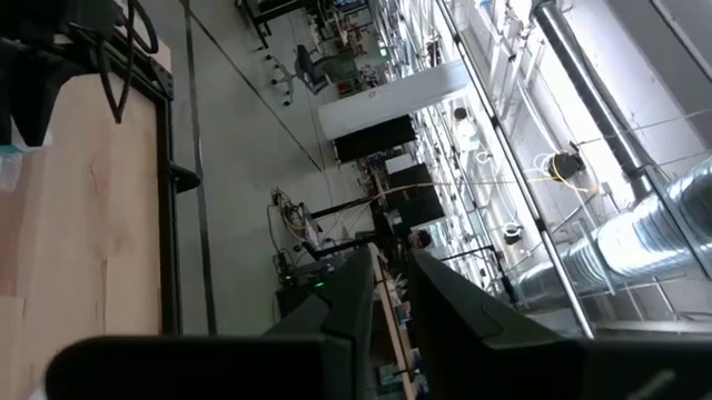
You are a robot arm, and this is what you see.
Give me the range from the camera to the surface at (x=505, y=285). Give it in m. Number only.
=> 5.00
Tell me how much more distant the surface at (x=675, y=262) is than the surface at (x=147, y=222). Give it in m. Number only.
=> 1.85
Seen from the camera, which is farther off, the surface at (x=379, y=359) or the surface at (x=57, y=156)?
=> surface at (x=379, y=359)
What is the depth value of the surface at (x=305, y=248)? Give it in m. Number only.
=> 3.85
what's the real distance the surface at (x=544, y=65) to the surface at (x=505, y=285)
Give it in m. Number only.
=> 2.86
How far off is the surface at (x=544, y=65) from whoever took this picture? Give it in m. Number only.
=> 3.90
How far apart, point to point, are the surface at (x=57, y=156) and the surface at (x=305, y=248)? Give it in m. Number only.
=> 3.46
